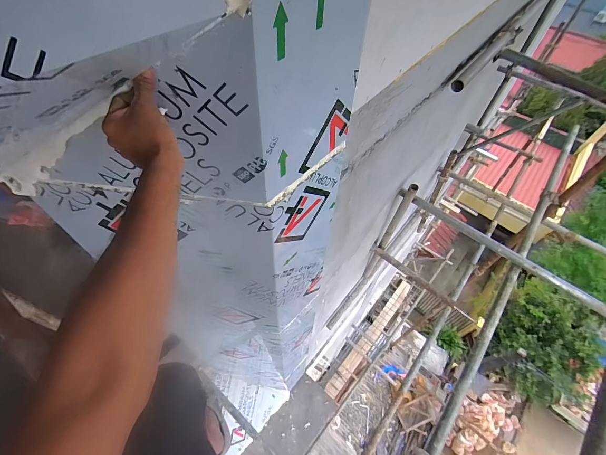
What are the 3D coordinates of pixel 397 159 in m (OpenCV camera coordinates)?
(0.426, -0.304, 1.354)

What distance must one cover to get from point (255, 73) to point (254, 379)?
104.29 inches

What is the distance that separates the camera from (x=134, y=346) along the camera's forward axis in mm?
254

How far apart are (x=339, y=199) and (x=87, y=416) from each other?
84.7cm

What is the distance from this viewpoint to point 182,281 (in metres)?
1.98

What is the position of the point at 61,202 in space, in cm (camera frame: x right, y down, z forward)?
(-50.4, -5.2, 63.2)

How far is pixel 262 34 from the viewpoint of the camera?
33.4cm

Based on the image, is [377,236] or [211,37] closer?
[211,37]

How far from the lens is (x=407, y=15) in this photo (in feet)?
2.15

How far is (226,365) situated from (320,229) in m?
1.86

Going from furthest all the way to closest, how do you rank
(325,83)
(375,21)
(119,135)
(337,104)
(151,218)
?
1. (375,21)
2. (337,104)
3. (325,83)
4. (119,135)
5. (151,218)

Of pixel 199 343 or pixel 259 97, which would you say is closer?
pixel 259 97

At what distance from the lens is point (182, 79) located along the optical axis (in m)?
0.38

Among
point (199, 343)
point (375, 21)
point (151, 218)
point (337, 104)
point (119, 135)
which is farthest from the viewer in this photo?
point (199, 343)

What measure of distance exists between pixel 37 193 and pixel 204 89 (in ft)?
1.57

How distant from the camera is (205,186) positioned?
1.769 ft

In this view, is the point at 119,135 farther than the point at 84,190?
No

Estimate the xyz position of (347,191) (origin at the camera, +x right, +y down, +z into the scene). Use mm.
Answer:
(147, -119, 998)

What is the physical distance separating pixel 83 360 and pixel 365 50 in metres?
0.73

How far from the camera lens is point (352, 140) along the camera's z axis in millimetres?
807

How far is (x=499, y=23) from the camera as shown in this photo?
58.16 inches

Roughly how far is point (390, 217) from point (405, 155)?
628mm

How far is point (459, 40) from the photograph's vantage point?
1.09m
